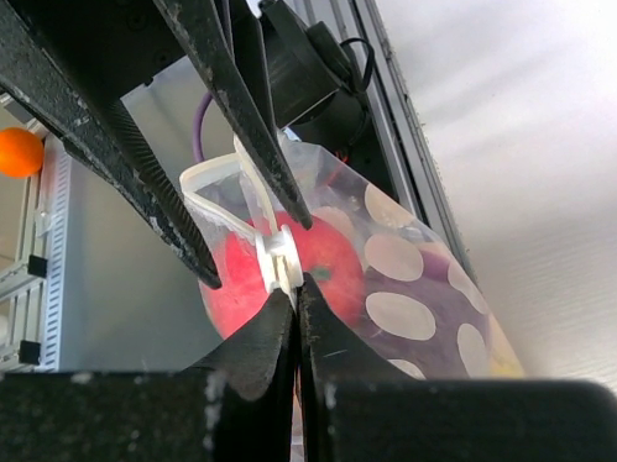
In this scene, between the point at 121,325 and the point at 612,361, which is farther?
the point at 121,325

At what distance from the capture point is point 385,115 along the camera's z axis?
0.45 m

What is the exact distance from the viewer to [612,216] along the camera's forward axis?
0.33 meters

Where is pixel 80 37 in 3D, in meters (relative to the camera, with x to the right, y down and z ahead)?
(-0.071, -0.060, 0.151)

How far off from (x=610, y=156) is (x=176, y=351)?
1.361 feet

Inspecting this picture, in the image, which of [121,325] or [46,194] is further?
[46,194]

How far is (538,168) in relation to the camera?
36.9 cm

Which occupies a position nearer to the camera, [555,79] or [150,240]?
[555,79]

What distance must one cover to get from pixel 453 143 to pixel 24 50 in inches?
13.94

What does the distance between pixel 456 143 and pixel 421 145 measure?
0.100ft

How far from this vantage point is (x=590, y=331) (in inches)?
12.31

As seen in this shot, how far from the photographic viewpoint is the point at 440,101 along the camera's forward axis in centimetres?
43.5

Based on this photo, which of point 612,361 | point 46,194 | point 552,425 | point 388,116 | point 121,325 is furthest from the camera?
point 46,194

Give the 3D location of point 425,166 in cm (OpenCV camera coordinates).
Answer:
(10.0, -5.5, 41.6)

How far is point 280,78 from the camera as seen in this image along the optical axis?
0.36 metres

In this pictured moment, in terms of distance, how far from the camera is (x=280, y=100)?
0.38m

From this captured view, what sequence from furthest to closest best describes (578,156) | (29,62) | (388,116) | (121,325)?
(121,325) > (388,116) > (578,156) > (29,62)

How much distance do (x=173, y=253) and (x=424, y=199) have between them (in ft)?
0.94

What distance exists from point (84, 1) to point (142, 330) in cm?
43.0

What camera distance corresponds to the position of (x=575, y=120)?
1.208ft

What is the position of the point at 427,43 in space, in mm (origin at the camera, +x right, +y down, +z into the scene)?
(112, -177, 466)

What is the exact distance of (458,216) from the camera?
0.39m

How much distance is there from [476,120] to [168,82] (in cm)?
44.1
